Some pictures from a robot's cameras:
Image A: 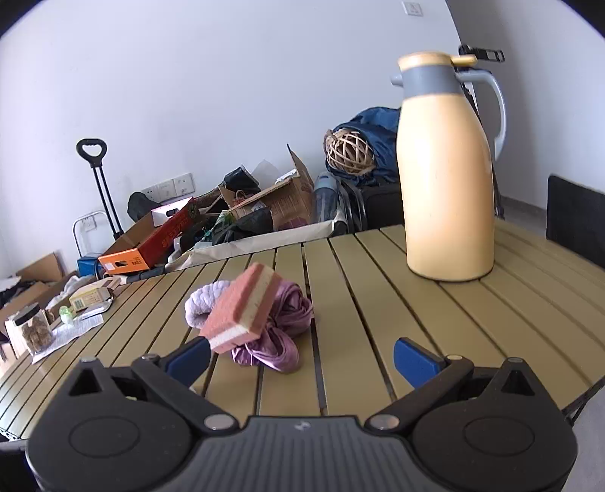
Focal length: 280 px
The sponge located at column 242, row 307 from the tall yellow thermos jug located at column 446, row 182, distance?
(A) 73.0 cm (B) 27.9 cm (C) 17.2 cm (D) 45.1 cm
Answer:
(B) 27.9 cm
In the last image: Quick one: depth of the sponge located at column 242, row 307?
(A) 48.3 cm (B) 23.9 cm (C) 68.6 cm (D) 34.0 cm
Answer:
(B) 23.9 cm
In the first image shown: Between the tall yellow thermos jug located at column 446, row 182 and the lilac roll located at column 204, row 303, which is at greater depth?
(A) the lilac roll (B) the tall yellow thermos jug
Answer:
(A) the lilac roll
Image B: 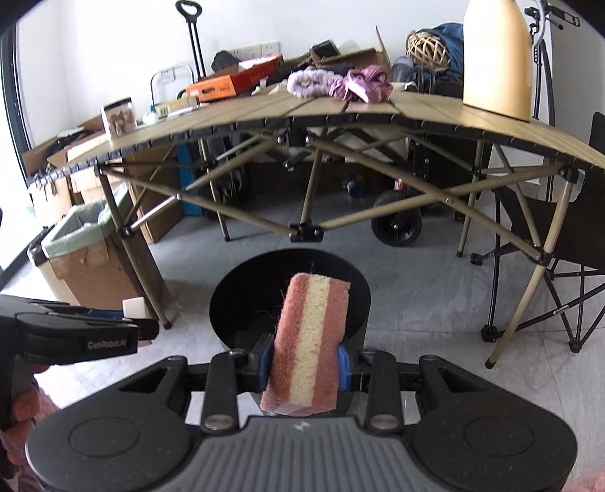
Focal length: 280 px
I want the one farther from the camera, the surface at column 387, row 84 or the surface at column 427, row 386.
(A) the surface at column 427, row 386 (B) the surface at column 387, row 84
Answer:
(B) the surface at column 387, row 84
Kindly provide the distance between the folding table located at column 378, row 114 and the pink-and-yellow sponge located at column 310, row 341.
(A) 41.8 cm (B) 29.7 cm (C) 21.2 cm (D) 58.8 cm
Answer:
(C) 21.2 cm
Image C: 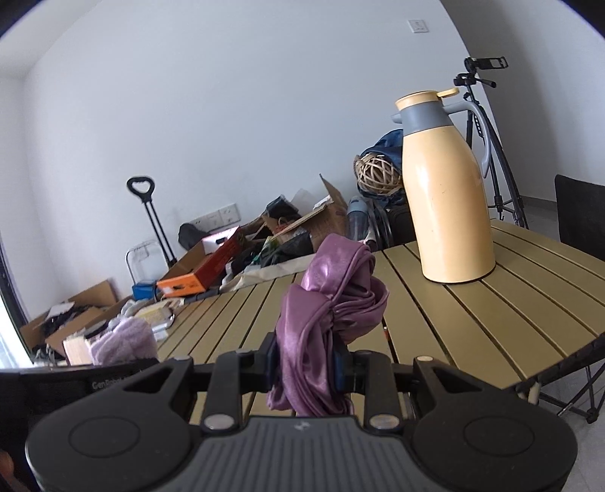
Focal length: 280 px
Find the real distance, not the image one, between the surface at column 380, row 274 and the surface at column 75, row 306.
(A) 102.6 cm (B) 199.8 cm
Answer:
(B) 199.8 cm
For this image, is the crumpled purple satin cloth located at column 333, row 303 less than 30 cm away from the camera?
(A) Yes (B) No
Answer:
(A) Yes
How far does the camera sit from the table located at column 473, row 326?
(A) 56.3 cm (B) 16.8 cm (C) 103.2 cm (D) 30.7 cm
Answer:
(D) 30.7 cm
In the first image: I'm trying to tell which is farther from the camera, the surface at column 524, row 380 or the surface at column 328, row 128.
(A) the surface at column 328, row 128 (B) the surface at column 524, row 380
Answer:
(A) the surface at column 328, row 128
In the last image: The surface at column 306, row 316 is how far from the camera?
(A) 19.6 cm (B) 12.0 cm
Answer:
(B) 12.0 cm
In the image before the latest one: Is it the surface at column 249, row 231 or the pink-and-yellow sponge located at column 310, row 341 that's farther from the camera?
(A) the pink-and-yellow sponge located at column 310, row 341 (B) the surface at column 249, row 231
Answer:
(B) the surface at column 249, row 231
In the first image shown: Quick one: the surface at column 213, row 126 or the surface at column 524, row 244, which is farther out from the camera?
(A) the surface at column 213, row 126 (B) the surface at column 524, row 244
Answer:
(A) the surface at column 213, row 126
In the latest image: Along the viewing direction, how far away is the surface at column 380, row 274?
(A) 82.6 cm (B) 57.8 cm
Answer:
(B) 57.8 cm
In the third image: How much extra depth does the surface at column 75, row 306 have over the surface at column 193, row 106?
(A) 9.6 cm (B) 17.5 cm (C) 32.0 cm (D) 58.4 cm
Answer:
(C) 32.0 cm
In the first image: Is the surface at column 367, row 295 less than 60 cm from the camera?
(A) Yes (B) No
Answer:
(A) Yes
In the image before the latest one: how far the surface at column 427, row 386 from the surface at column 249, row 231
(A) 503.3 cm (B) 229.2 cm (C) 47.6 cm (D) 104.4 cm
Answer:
(D) 104.4 cm
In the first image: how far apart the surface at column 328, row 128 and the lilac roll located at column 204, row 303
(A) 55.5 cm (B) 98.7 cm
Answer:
(B) 98.7 cm
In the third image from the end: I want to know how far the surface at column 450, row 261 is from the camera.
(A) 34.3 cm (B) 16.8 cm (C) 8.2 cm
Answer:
(A) 34.3 cm
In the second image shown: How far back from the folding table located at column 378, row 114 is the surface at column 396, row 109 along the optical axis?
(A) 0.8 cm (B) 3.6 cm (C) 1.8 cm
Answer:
(B) 3.6 cm
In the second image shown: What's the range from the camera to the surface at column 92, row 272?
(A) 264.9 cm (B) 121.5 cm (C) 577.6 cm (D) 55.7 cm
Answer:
(D) 55.7 cm
